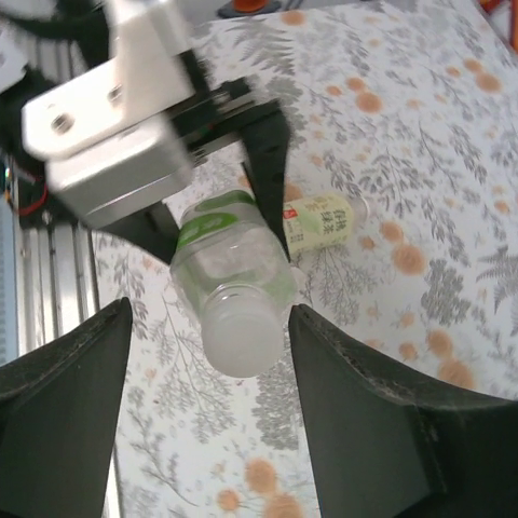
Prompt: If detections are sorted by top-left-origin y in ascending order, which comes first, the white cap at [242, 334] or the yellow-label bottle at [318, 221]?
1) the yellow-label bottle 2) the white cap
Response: 1

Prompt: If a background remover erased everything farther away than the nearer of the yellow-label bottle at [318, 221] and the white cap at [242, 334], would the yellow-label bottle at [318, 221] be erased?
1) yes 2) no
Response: 1

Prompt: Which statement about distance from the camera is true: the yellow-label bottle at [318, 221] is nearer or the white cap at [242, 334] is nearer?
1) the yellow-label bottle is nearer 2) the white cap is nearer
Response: 2

